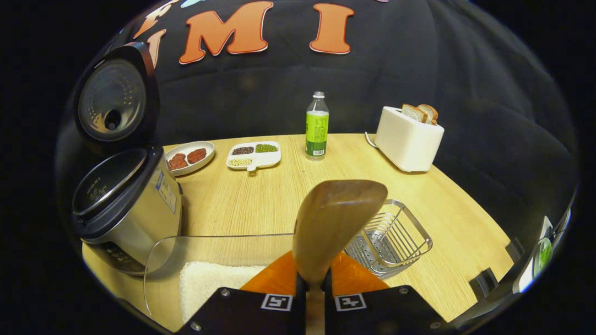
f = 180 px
I want to know how far the green-labelled bottle @ 317,127 is from the camera. No need to be exact.
~45 centimetres
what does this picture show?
it's a wide-angle view of a light wooden table with a rice cooker, a toaster with bread in it, a bottle, dishes of food and a wire basket, with a gripper holding a wooden utensil in front and a black backdrop with orange letters behind.
Measure the wooden table @ 245,199 to the wooden spoon @ 336,219, straight line. No need to be exact.
~32 centimetres
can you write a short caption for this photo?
a gripper holds a wooden utensil over a table set with kitchen items.
What's the range from the camera to the wooden table @ 245,199? No need to be exact.
~35 centimetres
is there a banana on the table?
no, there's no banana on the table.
